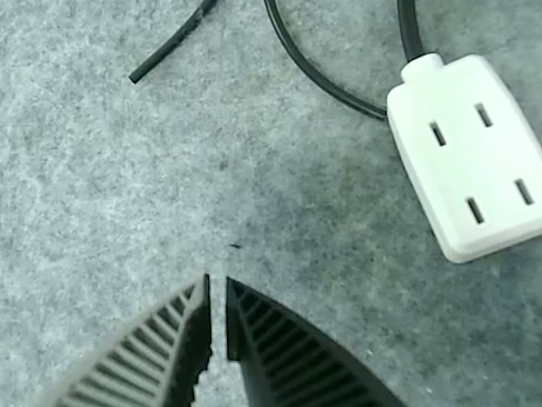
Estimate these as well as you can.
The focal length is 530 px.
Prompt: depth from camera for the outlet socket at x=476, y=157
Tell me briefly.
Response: Roughly 13.3 centimeters.

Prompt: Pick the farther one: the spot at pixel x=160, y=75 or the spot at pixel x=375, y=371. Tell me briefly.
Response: The spot at pixel x=160, y=75 lies farther out.

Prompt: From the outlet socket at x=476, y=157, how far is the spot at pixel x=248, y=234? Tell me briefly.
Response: 7.1 centimeters or so.

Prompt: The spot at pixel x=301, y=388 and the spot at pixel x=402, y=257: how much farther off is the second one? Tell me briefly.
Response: About 6.5 centimeters.

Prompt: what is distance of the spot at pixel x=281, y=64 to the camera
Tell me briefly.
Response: It's 17.2 centimeters away.

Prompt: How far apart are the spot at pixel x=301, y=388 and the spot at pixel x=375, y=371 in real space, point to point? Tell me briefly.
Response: The distance is about 6.9 centimeters.

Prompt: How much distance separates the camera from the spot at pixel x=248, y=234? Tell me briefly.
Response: Depth: 16.7 centimeters.

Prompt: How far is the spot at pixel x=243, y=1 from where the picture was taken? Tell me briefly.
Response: 17.9 centimeters or so.

